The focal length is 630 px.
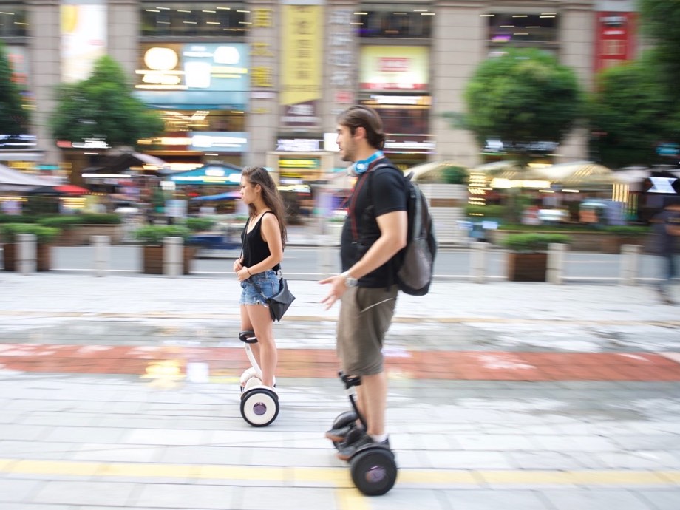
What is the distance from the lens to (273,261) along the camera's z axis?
13.2 ft

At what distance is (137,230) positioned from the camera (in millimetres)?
12310

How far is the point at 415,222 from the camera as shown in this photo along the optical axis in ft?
9.95

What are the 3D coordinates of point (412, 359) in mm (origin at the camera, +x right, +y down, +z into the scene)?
(679, 975, 5891)

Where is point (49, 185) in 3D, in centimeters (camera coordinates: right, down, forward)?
(-1009, -243, 2211)

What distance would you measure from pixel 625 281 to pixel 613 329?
4866mm

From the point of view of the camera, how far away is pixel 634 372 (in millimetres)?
5561

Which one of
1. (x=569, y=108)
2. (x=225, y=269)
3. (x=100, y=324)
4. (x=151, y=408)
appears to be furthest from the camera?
(x=569, y=108)

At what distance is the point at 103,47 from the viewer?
96.4 ft

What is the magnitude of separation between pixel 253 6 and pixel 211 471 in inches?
1121

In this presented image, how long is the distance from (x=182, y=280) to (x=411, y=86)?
69.1 ft

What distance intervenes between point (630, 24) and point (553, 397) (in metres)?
28.3

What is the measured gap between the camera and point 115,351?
5.84 metres

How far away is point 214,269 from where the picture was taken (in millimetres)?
13750

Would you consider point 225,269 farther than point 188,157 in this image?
No

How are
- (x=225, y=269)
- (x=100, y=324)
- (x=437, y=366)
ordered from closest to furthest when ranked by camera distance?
(x=437, y=366) < (x=100, y=324) < (x=225, y=269)

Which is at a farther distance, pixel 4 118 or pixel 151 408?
pixel 4 118

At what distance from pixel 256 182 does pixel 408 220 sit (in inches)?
54.8

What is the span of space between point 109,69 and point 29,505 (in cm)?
2481

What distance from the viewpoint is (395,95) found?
1162 inches

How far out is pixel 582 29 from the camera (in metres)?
28.9

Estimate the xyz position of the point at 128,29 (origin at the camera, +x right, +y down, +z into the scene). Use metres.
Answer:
(-9.76, -10.41, 29.36)

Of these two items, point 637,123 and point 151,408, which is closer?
point 151,408
